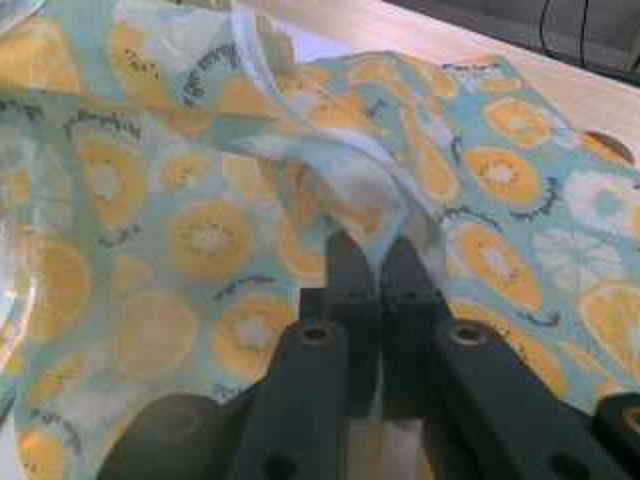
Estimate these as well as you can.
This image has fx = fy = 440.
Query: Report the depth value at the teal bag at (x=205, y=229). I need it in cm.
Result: 20.1 centimetres.
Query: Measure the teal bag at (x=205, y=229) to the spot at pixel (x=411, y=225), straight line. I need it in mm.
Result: 108 millimetres.
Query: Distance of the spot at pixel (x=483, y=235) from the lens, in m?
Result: 0.230 metres.
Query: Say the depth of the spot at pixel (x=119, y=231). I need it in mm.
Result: 200 millimetres.
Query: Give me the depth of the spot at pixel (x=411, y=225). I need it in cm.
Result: 12.7 centimetres.
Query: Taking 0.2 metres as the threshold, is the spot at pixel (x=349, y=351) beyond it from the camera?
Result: No.
